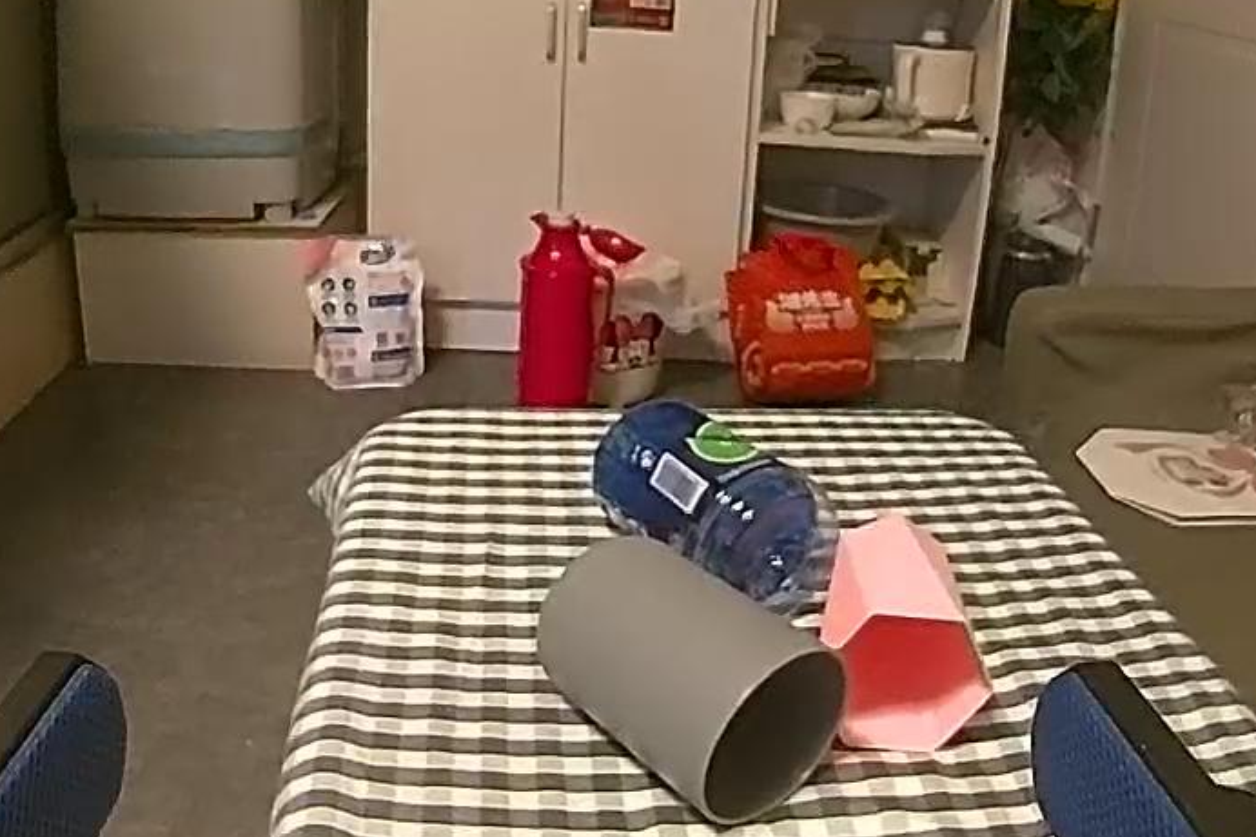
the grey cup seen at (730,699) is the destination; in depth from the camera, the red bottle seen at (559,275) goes closer
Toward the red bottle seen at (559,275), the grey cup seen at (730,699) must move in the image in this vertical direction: up.
